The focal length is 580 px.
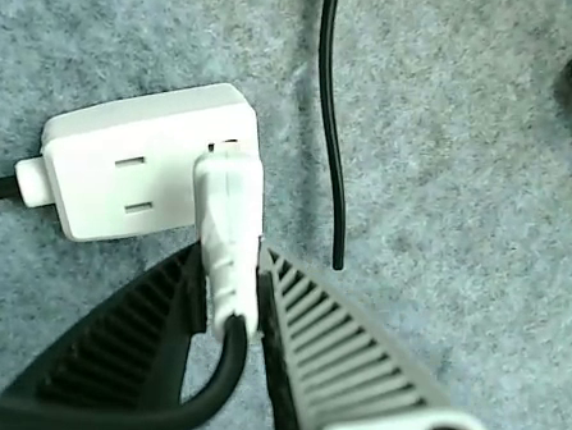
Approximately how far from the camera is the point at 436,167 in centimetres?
18.4

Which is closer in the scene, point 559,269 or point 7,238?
point 7,238

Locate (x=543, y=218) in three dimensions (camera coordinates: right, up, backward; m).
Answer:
(0.090, -0.001, -0.210)

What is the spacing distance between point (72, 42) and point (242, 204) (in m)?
0.058

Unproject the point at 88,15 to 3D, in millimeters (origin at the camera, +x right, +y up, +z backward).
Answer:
(-45, 46, -129)

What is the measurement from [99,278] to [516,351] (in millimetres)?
166

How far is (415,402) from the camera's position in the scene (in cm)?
8.6

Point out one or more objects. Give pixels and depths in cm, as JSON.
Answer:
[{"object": "white two-prong plug", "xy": [228, 207], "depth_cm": 11.6}, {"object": "white outlet block", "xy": [137, 164], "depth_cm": 13.0}]

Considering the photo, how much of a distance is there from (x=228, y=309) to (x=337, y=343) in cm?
2.3

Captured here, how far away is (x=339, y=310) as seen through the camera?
4.16 inches

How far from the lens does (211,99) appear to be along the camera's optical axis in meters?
0.136

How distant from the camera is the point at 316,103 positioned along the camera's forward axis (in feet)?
0.524

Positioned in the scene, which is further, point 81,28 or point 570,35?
point 570,35

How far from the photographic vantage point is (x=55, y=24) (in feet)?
0.418

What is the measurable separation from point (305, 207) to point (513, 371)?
127 millimetres

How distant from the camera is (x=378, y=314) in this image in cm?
20.4

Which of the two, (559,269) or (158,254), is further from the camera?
(559,269)

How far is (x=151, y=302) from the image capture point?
0.110m
